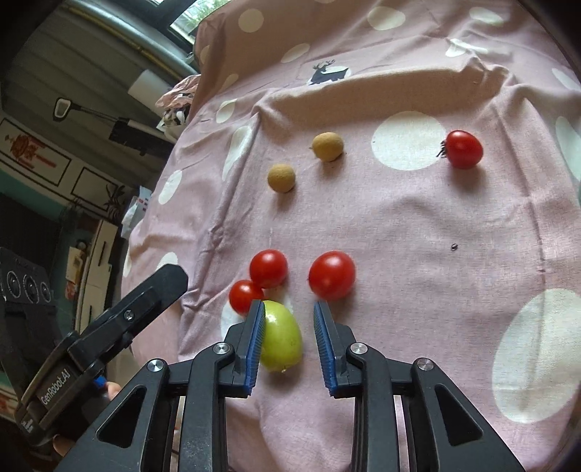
I need the actual distance from the spot at (183, 153) to the spot at (477, 187), not the on-screen one. Use cm. Tell me briefly. I'd say 44.0 centimetres.
I need the actual distance from the spot at (332, 193) to the spot at (188, 178), not the on-screen one. Use cm. Tell me briefly. I'd say 25.2 centimetres.
I need the actual distance from the spot at (406, 394) to the spot at (124, 231), not the on-screen one. Use cm. Tell me briefly. I'd say 109.3 centimetres.
Has the spot at (406, 394) got more than 10 centimetres of space between it and the camera? No.
I'm trying to tell which is farther from the camera, the spot at (124, 231) or the spot at (332, 193). Tell me briefly. That's the spot at (124, 231).
